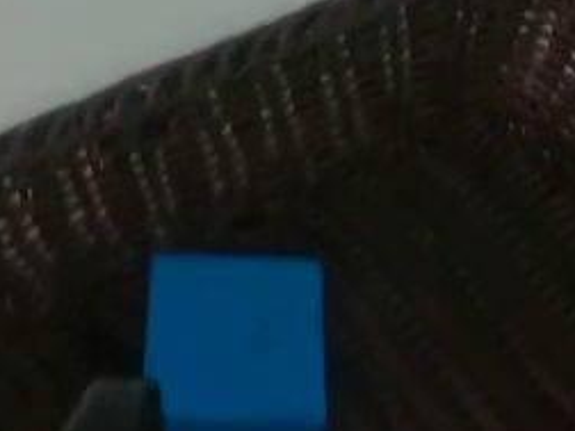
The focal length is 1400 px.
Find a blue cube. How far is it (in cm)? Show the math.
Location: (233, 324)
Edges: (147, 370), (322, 370)
Size in the image = 322 - 147 = 175 px
True size: about 4.7 cm
Depth = focal length * true size / size in the image = 1400 * 4.7 / 175 = 37.6 cm
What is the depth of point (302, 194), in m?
0.47
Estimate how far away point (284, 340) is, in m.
0.38
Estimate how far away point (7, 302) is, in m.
0.44
